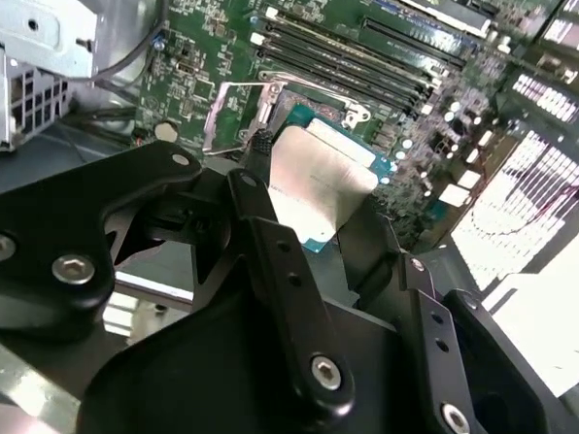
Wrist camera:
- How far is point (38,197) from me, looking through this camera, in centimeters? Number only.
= 7.2
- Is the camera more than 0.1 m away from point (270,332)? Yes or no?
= no
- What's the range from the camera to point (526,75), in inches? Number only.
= 11.8
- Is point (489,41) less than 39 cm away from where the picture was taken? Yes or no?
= yes
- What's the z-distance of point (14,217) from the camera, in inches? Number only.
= 2.6
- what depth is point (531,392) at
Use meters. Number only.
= 0.084
